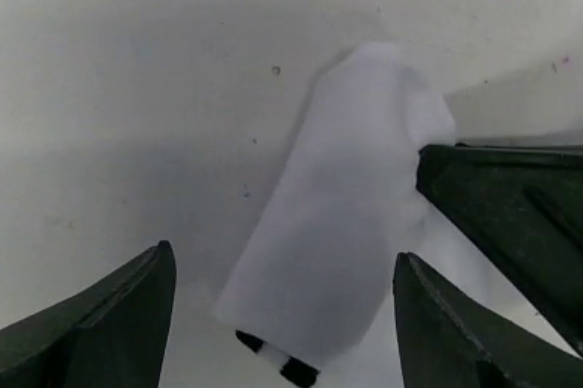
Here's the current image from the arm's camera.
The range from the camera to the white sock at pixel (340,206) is 21 centimetres.
